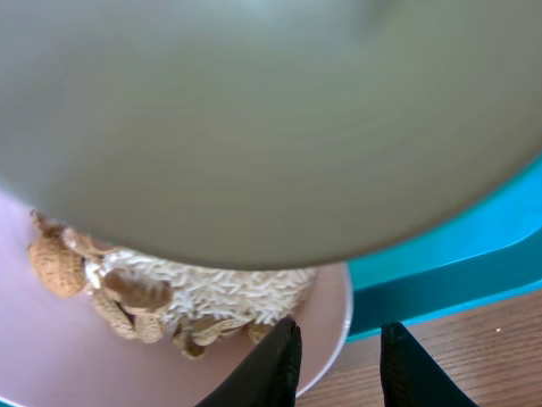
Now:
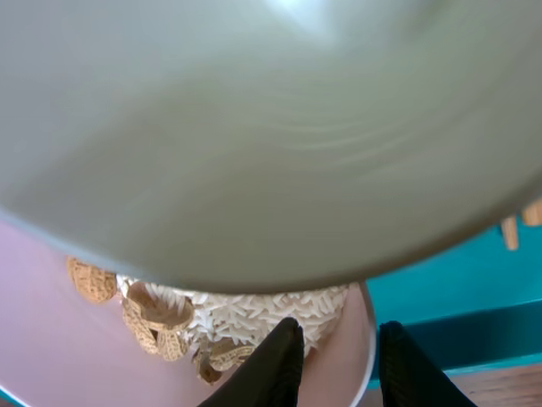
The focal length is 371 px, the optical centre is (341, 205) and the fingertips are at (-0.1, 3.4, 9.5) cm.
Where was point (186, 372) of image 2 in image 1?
[168, 352]
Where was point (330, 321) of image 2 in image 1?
[304, 289]
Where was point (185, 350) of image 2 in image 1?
[165, 331]
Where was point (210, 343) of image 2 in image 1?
[192, 321]
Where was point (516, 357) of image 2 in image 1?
[455, 305]
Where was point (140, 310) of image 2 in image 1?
[119, 298]
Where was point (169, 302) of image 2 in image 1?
[147, 288]
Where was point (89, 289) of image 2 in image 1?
[58, 283]
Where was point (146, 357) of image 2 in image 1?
[122, 343]
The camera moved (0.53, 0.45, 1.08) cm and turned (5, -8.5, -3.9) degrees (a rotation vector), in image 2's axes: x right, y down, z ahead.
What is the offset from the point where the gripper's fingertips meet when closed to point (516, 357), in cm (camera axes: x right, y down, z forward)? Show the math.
Match in image 1: (455, 305)
Lens distortion: small
With the camera's turn undone = (455, 305) rotated by (-5, 8.5, 3.9) degrees = (514, 358)
Disparity in x = 514 - 516 = -2 px, too small to triangulate
Estimated depth ≈ 12.7 cm
Right of the camera = (x - centre x) · depth / focal length = (516 - 341) · 12.7 / 371 = 6.0 cm
Down from the camera = (y - centre y) · depth / focal length = (357 - 205) · 12.7 / 371 = 5.2 cm
From the fingertips = (right, down, depth) - fingertips = (6.0, 5.2, 12.7) - (-0.1, 3.4, 9.5) = (6.1, 1.8, 3.2) cm
Between the fingers? no
